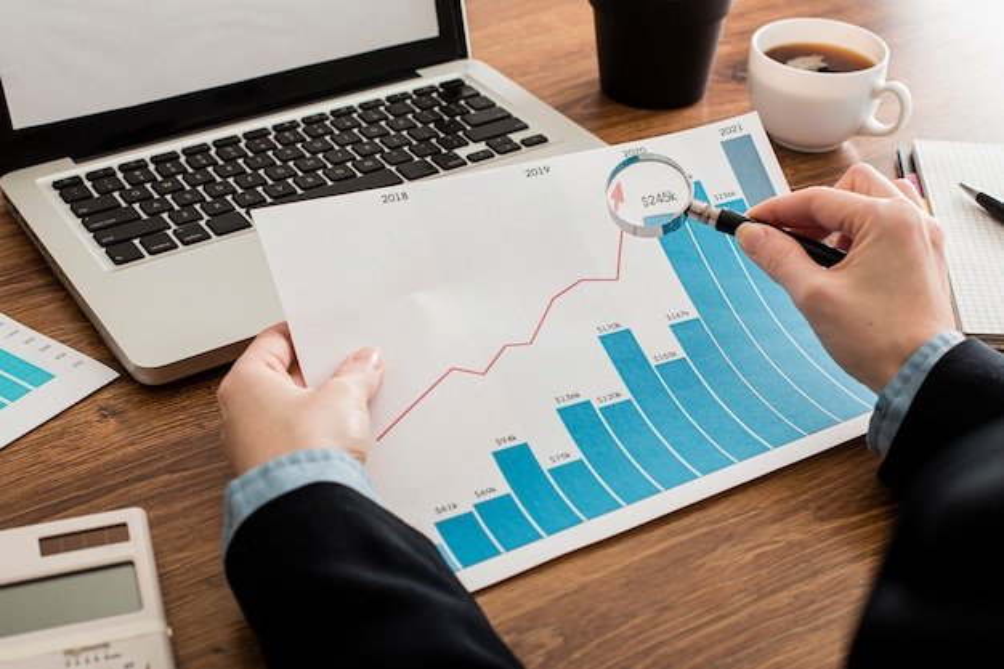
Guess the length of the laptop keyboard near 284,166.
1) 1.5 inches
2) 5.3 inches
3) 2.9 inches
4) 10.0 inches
4) 10.0 inches

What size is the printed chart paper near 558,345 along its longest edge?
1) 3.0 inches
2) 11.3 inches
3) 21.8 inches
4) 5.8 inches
2) 11.3 inches

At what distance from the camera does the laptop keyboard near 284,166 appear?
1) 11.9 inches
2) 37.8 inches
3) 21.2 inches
2) 37.8 inches

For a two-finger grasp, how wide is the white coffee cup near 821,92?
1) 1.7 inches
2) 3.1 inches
2) 3.1 inches

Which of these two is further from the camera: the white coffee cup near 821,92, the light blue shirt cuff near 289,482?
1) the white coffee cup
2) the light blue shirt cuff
1) the white coffee cup

